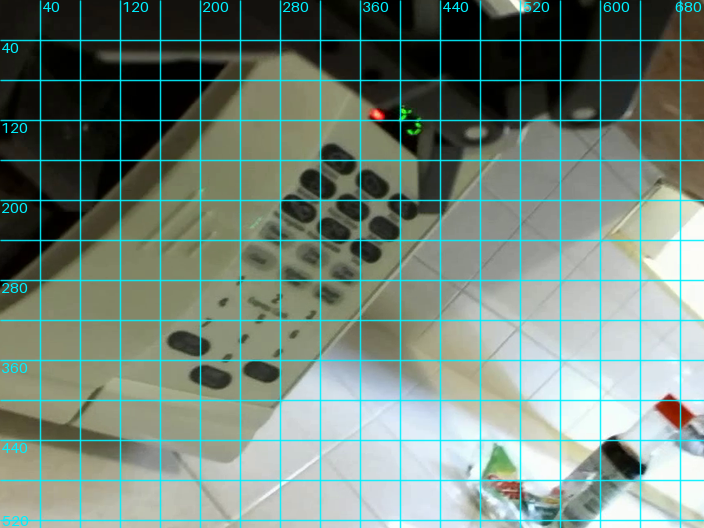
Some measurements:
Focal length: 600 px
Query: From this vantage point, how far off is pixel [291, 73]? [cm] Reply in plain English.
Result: That's 18 cm.
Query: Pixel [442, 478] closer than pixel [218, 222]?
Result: No.
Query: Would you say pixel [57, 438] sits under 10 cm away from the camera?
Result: No.
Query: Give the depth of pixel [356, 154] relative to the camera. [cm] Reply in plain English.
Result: Estimated at 22 cm.
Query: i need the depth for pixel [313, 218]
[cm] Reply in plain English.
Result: I'd say 23 cm.
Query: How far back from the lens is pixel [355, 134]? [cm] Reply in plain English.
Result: About 22 cm from the camera.
